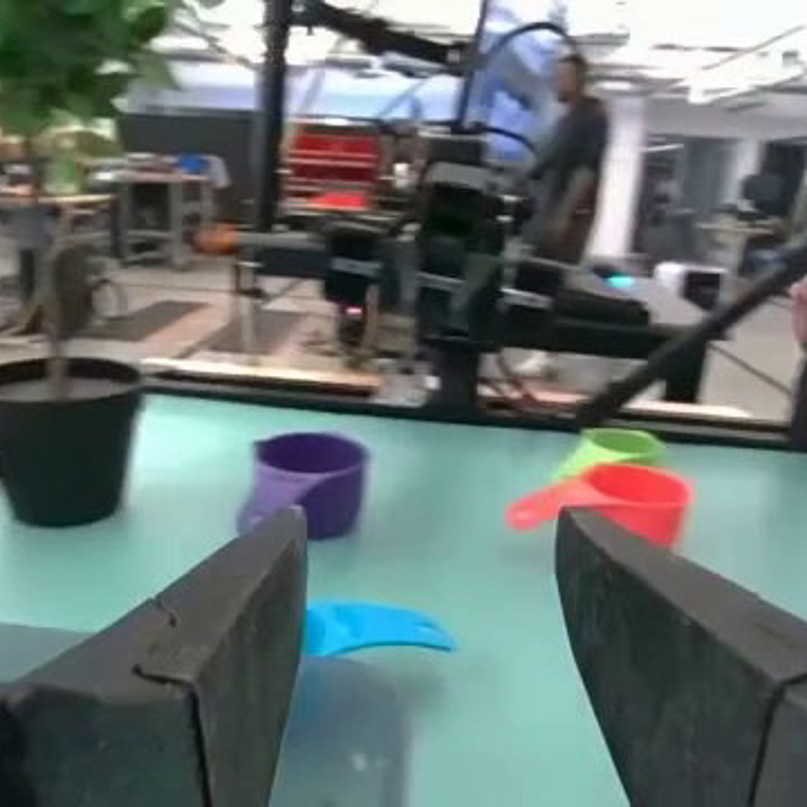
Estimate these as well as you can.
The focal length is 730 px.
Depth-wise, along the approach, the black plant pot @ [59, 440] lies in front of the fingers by 342 mm.
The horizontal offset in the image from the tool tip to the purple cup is 35 mm to the left.
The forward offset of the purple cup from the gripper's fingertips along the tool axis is 352 mm.
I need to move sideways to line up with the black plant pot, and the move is 213 mm to the left.
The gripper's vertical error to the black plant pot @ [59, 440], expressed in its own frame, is 124 mm down.
